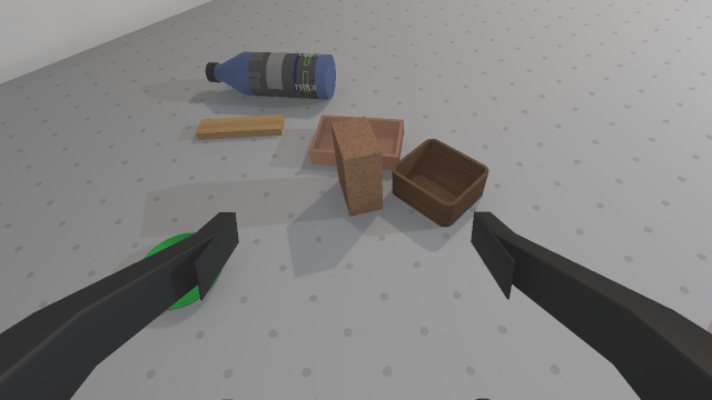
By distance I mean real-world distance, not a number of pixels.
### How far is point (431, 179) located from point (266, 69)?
11.4 inches

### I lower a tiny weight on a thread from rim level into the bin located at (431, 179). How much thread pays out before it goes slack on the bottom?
1.3 inches

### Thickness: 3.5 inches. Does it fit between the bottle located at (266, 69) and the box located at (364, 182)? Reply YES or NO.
YES

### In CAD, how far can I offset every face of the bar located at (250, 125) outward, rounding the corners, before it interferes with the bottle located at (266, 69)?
1.5 inches

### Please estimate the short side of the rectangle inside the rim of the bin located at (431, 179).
2.7 inches

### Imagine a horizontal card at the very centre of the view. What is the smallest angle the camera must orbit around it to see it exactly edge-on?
49°

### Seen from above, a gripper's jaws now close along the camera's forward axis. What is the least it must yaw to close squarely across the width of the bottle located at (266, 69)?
11°

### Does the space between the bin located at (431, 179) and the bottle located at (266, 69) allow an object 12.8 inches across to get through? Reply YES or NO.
NO

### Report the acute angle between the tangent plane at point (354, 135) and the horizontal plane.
0°

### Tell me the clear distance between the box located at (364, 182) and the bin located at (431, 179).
0.7 inches

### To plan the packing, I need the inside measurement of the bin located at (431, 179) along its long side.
3.1 inches

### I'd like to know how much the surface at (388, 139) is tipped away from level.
0°

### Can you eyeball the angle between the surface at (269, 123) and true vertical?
88°

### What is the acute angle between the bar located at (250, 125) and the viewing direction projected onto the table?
86°

